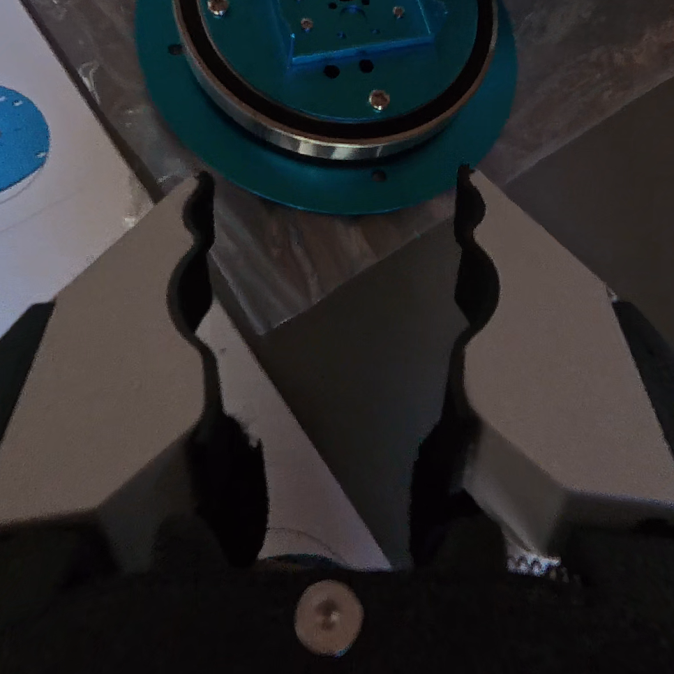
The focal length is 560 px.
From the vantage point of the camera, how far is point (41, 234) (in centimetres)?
14.6

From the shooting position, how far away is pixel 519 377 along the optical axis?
80 mm

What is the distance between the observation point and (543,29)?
0.175m

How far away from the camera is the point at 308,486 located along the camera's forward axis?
152mm

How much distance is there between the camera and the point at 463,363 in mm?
82

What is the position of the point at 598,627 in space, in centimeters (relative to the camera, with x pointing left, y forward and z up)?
(-2.3, 5.5, -2.4)

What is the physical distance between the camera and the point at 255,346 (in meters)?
0.153

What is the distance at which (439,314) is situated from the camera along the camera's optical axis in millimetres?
161

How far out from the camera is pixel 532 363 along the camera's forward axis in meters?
0.082

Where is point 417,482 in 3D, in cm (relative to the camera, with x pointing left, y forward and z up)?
(-2.1, 15.6, -3.5)

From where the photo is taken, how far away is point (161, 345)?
8.5 cm
